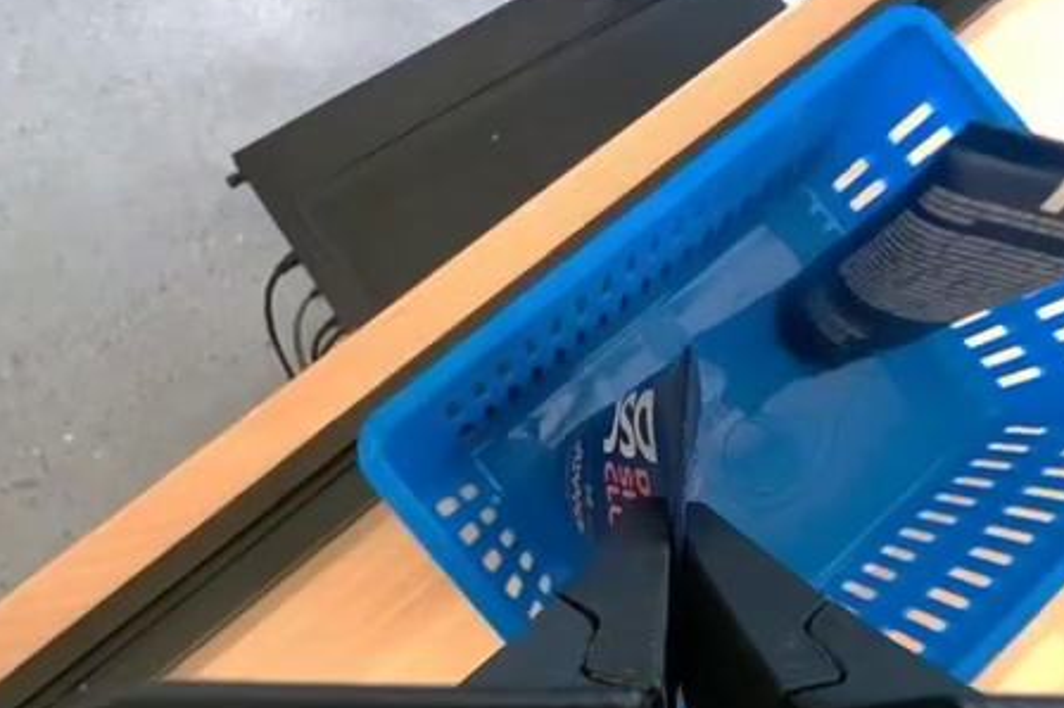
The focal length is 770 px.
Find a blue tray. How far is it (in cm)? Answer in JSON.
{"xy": [934, 471], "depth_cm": 21.0}
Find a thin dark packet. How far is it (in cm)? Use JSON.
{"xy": [1024, 210], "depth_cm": 12.3}
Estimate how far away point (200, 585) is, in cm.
18.0
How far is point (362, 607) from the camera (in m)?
0.190
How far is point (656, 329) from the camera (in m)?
0.203
